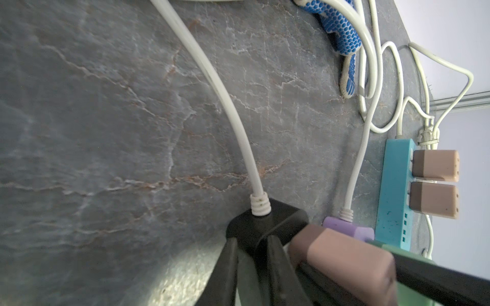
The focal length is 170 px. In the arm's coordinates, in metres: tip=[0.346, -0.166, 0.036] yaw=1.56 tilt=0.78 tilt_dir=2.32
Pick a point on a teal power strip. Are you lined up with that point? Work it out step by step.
Teal power strip: pixel (395, 214)
Where the gripper would land, going straight down: (247, 249)
Error right in the image ~ 0.265 m
Error up in the image ~ -0.030 m, ignoring height (the point only appears above the landing spot because of the viewpoint)
Image right, in the arm's axes = (cos(yaw), sin(yaw)) = (cos(1.56), sin(1.56)) = (0.011, 1.000)
Image up, in the arm's axes = (-sin(yaw), cos(yaw)) = (-1.000, 0.011)
Move = error right * image right + error up * image up = 0.265 * (0.011, 1.000) + (-0.030) * (-1.000, 0.011) = (0.033, 0.265) m
New position = tip + move = (0.346, -0.166) + (0.033, 0.265) = (0.379, 0.099) m
Length of the move = sqrt(0.033**2 + 0.265**2) = 0.267 m
Lined up (within 0.02 m)? 0.267 >= 0.02, so no
